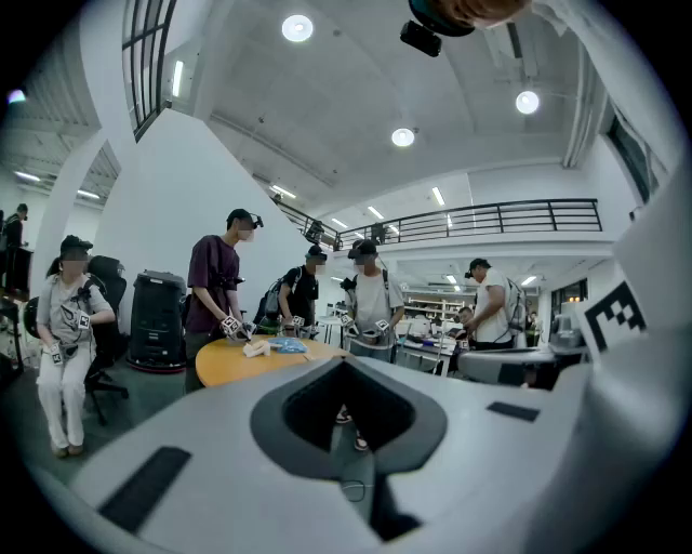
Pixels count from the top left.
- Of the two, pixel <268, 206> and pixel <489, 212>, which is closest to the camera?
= pixel <268, 206>
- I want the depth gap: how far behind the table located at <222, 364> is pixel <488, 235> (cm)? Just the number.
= 213
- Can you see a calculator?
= no
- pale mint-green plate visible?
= no
